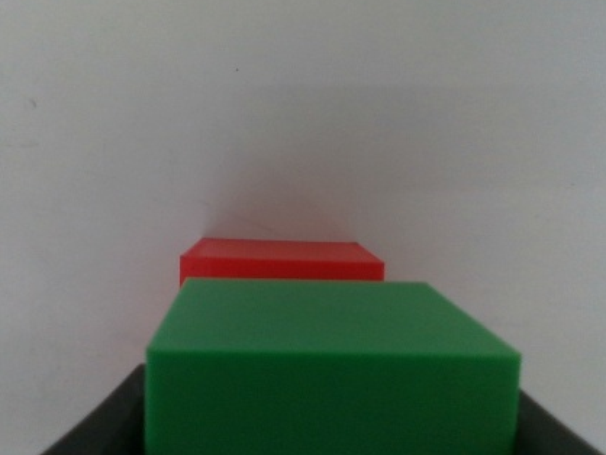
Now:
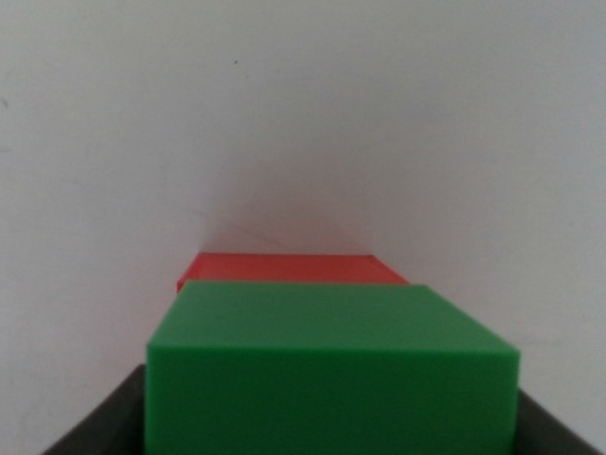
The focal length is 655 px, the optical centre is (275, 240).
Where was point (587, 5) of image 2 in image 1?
[552, 20]
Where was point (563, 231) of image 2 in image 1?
[529, 223]
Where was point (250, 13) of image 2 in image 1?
[250, 26]
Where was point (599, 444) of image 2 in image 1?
[563, 418]
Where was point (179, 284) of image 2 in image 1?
[181, 271]
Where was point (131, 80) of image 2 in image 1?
[144, 83]
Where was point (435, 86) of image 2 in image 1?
[414, 91]
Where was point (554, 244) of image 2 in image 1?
[521, 234]
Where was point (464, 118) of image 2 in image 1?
[440, 120]
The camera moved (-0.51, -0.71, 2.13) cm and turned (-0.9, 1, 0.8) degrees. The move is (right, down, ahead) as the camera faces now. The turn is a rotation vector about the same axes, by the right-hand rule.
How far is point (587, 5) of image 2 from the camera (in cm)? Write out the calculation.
Match in image 1: (552, 20)
Lens distortion: small
With the camera's turn undone = (552, 20) rotated by (0.9, -1, -0.8) degrees = (537, 6)
Disparity in x = 537 - 587 = -50 px
Pixels from centre = 537 - 275 = 262 px
Depth = (focal length × move right - pixels from centre × move ahead) / disparity = (655 × (-0.51) - 262 × 2.13) / (-50) = (-334.05 - 558.06) / (-50) = -892.11 / (-50) = 17.8 cm
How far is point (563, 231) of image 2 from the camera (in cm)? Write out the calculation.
Match in image 1: (529, 223)
Lens distortion: small
With the camera's turn undone = (529, 223) rotated by (0.9, -1, -0.8) degrees = (516, 209)
Disparity in x = 516 - 563 = -47 px
Pixels from centre = 516 - 275 = 241 px
Depth = (focal length × move right - pixels from centre × move ahead) / disparity = (655 × (-0.51) - 241 × 2.13) / (-47) = (-334.05 - 513.33) / (-47) = -847.38 / (-47) = 18.0 cm
